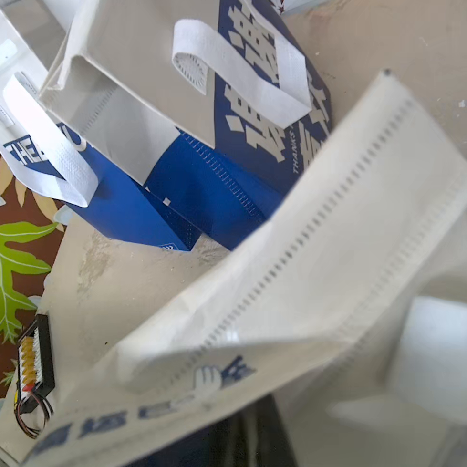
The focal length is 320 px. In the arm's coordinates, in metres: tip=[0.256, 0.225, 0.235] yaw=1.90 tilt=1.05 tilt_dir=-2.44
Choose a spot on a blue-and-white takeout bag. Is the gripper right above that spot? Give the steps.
Blue-and-white takeout bag: pixel (178, 57)
Going straight down, the gripper lands at: (247, 413)
Gap right in the picture: about -0.044 m
Gap up in the picture: about 0.170 m
Picture right, in the arm's axes = (cos(yaw), sin(yaw)) = (cos(1.90), sin(1.90)) = (-0.323, 0.946)
Picture up, in the arm's axes = (-sin(yaw), cos(yaw)) = (-0.946, -0.323)
Move = gap right * picture right + gap up * picture up = -0.044 * (-0.323, 0.946) + 0.170 * (-0.946, -0.323) = (-0.147, -0.097) m
Target = tip + move = (0.256, 0.225) + (-0.147, -0.097) = (0.109, 0.128) m
Length of the move = sqrt((-0.147)^2 + (-0.097)^2) = 0.176 m
Lined up (within 0.02 m)? 0.176 >= 0.02, so no
